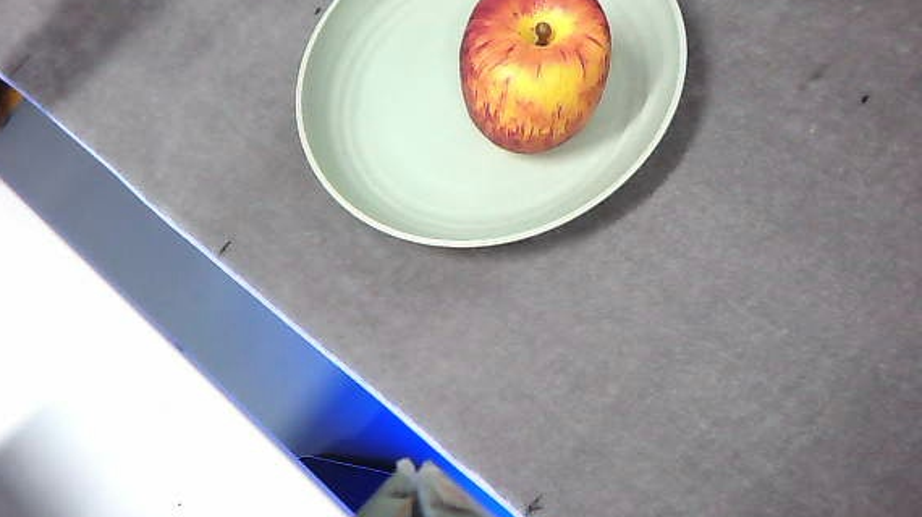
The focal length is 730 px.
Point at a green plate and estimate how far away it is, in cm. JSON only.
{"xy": [395, 147], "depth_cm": 40.3}
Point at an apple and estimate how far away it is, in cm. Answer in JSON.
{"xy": [536, 42], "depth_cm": 32.9}
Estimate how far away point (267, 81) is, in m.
0.439
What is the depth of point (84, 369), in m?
0.403
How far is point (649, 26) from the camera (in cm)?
37.1
